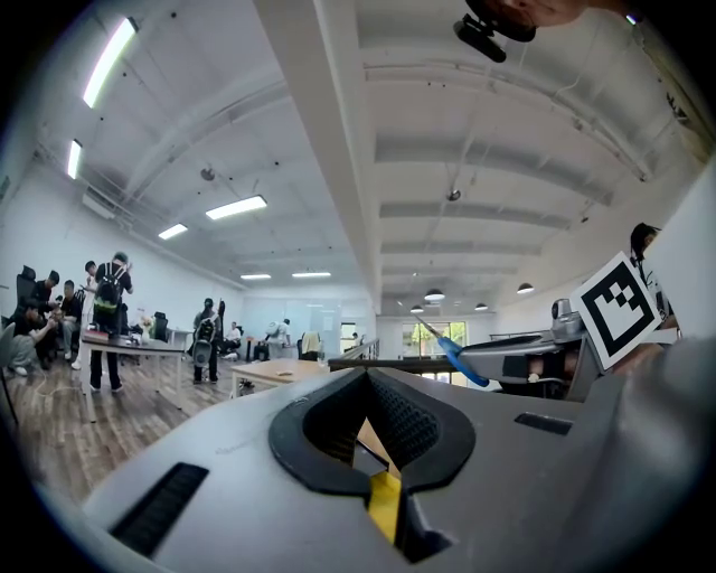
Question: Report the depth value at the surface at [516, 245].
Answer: The depth is 4.14 m.

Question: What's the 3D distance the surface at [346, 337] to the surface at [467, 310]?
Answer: My estimate is 4.69 m.

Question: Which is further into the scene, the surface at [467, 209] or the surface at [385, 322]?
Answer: The surface at [385, 322] sits farther back.

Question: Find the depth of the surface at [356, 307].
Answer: Looks like 5.82 m.

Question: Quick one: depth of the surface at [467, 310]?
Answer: Depth: 5.91 m.

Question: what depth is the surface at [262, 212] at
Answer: About 3.29 m from the camera.

